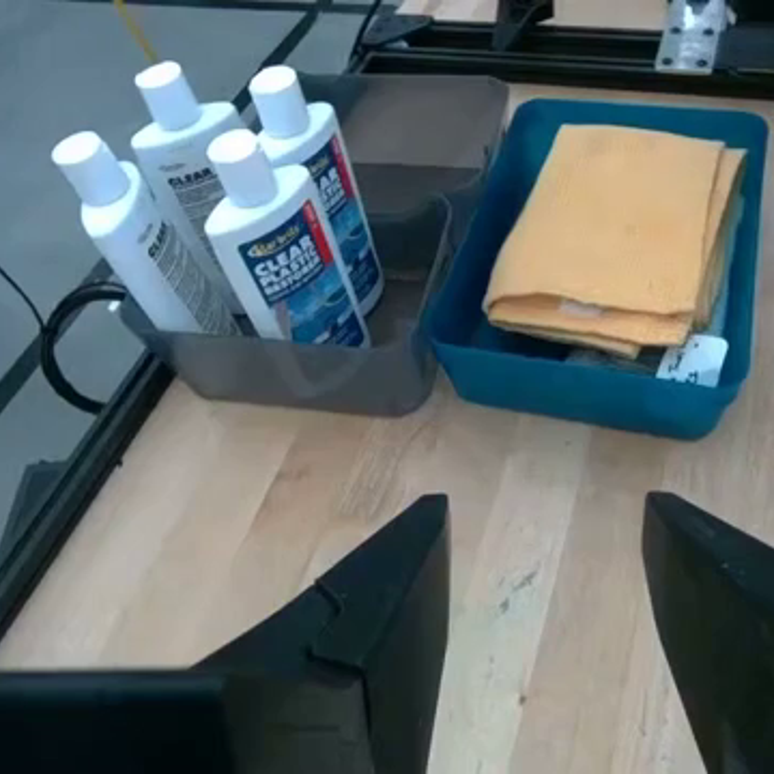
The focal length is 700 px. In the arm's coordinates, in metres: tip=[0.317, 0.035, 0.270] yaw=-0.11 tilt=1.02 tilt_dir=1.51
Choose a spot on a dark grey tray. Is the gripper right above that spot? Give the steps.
Dark grey tray: at (347, 366)
Spot straight below the gripper: below the picture
Offset right in the picture ~ -0.106 m
Offset up in the picture ~ 0.219 m
Picture right, in the arm's axes = (cos(yaw), sin(yaw)) = (cos(-0.11), sin(-0.11)) = (0.994, -0.110)
Picture up, in the arm's axes = (-sin(yaw), cos(yaw)) = (0.110, 0.994)
Move = offset right * picture right + offset up * picture up = -0.106 * (0.994, -0.110) + 0.219 * (0.110, 0.994) = (-0.081, 0.229) m
Goal = tip + move = (0.317, 0.035) + (-0.081, 0.229) = (0.236, 0.264) m
Distance to move = sqrt((-0.081)**2 + 0.229**2) = 0.243 m
Lined up (within 0.02 m)? 0.243 >= 0.02, so no
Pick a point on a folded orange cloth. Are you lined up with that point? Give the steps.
Folded orange cloth: at (626, 205)
Spot straight below the gripper: below the picture
Offset right in the picture ~ 0.072 m
Offset up in the picture ~ 0.328 m
Picture right, in the arm's axes = (cos(yaw), sin(yaw)) = (cos(-0.11), sin(-0.11)) = (0.994, -0.110)
Picture up, in the arm's axes = (-sin(yaw), cos(yaw)) = (0.110, 0.994)
Move = offset right * picture right + offset up * picture up = 0.072 * (0.994, -0.110) + 0.328 * (0.110, 0.994) = (0.108, 0.318) m
Goal = tip + move = (0.317, 0.035) + (0.108, 0.318) = (0.425, 0.353) m
Distance to move = sqrt(0.108**2 + 0.318**2) = 0.336 m
Lined up (within 0.02 m)? 0.336 >= 0.02, so no
